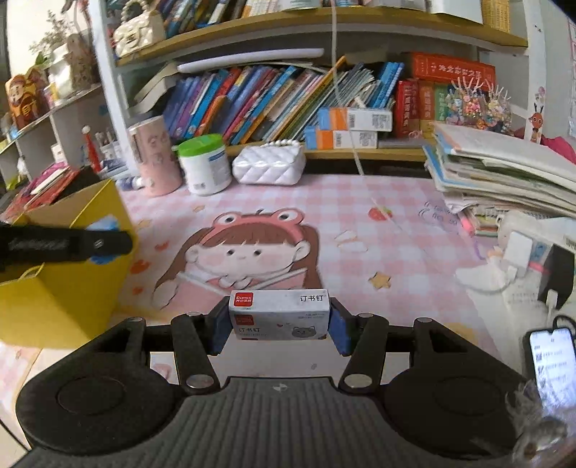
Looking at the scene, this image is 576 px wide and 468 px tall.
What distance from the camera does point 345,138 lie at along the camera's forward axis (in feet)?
1.637

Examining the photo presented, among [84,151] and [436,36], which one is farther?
[84,151]

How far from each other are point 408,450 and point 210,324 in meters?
0.086

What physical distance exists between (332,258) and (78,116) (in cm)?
104.1

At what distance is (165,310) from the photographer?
0.928 feet

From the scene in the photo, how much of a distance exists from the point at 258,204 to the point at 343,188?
152 millimetres

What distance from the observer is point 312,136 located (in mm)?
513

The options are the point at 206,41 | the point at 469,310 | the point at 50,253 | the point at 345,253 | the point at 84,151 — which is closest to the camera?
the point at 50,253

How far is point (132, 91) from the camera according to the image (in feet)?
1.764

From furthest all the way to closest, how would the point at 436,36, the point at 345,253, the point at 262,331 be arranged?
the point at 436,36 > the point at 345,253 > the point at 262,331

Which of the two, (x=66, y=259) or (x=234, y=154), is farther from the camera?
(x=234, y=154)

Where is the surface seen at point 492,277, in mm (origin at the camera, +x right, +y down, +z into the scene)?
(257, 46, 244)

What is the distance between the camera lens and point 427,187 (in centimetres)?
43.5

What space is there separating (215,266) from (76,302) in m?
0.179

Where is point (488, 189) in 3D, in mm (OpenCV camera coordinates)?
(277, -65, 269)

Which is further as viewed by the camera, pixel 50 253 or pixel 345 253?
pixel 345 253

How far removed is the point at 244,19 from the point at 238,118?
0.240 meters

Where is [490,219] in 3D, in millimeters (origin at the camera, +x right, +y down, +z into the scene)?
(302, -29, 293)

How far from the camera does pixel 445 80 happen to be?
43.0cm

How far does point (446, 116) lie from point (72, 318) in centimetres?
77.3

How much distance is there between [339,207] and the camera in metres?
0.413

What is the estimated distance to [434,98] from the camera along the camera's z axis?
1.597 feet

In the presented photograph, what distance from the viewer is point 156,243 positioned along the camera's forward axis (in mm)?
396
